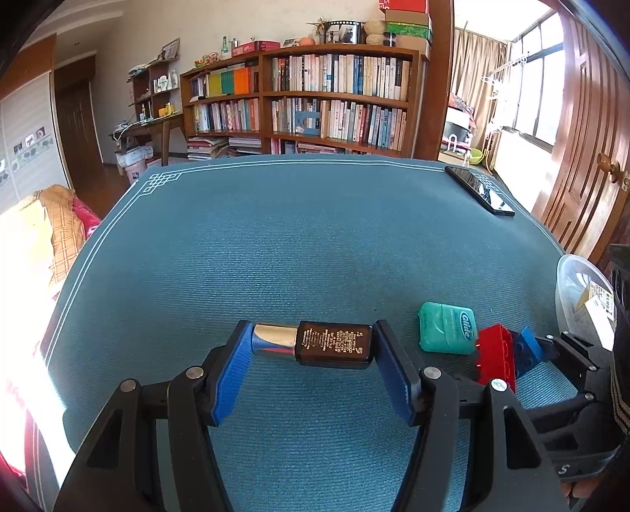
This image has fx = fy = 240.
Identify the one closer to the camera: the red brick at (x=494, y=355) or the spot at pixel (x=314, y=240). The red brick at (x=494, y=355)
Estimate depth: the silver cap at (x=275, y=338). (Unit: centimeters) 11cm
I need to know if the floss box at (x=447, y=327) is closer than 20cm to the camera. Yes
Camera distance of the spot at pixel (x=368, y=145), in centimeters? 106cm
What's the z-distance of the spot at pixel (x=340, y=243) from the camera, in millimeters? 238mm
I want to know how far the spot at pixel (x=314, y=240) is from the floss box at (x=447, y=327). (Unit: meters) 0.15m
